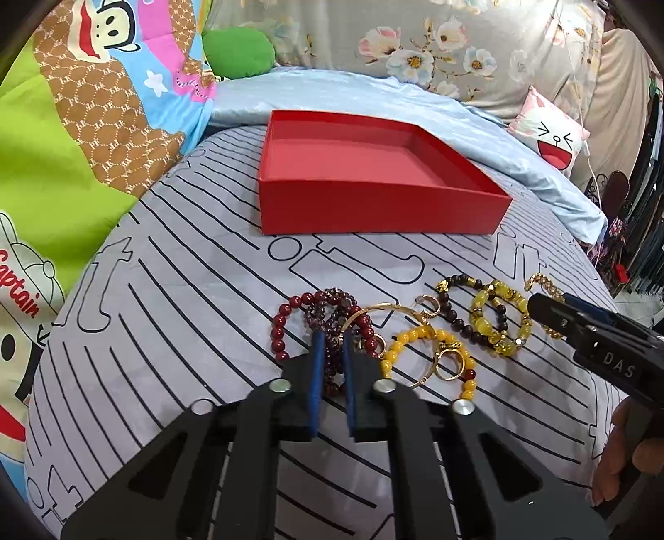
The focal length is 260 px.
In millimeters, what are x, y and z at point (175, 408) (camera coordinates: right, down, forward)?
(-82, 72, 101)

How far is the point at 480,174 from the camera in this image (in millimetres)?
245

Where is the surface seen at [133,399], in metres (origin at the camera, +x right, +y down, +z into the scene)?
(-0.110, 0.072, 0.096)

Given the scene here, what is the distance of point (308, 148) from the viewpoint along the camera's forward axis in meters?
0.328

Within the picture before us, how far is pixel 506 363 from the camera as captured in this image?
14.2cm

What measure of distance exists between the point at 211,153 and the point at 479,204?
329 mm

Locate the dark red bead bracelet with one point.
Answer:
(287, 328)

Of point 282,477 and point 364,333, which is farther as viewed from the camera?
point 364,333

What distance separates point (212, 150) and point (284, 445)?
35.9 centimetres

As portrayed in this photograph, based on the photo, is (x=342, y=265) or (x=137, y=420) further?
(x=342, y=265)

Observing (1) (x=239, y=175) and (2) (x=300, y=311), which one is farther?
(1) (x=239, y=175)

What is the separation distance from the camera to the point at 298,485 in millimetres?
87

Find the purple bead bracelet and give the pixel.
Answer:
(332, 309)

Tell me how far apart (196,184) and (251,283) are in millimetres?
157

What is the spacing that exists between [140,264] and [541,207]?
59.7cm

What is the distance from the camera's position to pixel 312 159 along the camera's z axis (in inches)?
11.83

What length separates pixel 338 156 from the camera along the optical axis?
0.316 m

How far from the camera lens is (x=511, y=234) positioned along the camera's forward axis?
0.257m

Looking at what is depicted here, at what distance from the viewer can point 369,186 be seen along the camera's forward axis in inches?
6.84

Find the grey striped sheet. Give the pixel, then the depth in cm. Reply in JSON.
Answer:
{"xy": [187, 311], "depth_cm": 14.1}
